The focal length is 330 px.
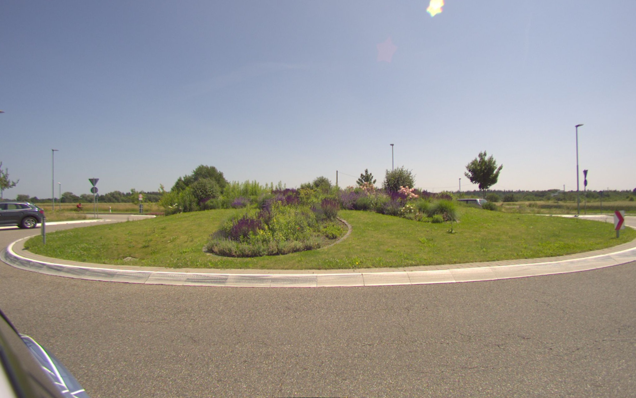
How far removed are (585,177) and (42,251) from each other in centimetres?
3633

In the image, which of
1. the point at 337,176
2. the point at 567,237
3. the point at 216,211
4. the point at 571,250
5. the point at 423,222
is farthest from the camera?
the point at 337,176

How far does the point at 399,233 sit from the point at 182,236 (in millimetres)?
6701

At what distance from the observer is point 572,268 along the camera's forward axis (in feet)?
19.9

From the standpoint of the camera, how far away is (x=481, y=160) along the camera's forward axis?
39136 mm

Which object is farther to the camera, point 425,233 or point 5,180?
point 5,180

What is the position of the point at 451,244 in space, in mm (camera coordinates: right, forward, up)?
(3318, 7914, -1087)

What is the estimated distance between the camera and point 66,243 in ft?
33.2

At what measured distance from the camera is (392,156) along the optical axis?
4042cm

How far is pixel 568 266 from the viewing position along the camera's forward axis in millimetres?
6076

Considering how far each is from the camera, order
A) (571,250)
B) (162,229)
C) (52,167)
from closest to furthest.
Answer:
(571,250) → (162,229) → (52,167)

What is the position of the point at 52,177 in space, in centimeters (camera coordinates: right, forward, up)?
(-3198, 4062, 237)

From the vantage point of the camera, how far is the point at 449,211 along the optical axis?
1136cm

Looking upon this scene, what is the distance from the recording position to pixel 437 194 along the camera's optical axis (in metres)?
19.6

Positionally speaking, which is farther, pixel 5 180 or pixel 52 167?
pixel 52 167

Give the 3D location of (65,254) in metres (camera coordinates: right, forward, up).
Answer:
(-6.18, 8.23, -1.36)

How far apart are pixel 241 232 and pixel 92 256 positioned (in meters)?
4.17

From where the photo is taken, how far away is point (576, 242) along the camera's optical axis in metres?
8.08

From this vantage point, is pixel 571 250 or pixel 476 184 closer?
pixel 571 250

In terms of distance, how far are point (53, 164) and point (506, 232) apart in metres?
49.1

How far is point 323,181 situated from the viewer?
2314cm

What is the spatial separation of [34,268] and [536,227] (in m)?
13.7

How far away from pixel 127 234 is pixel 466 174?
38198mm
